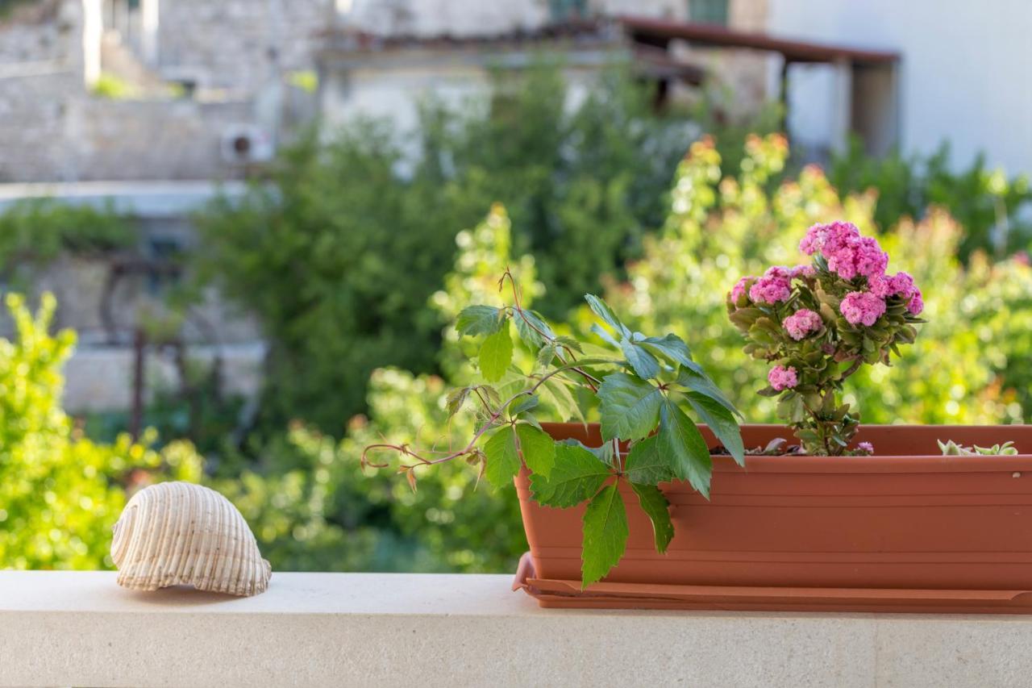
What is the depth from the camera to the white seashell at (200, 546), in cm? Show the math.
Opposite edges: (112, 562), (269, 562)
Real size across the line of sight ~ 16.4 cm
Size in the image = 269 - 112 = 157 px
Focal length ~ 2850 px
Distance = focal length * real size / size in the image = 2850 * 16.4 / 157 = 297.7 cm
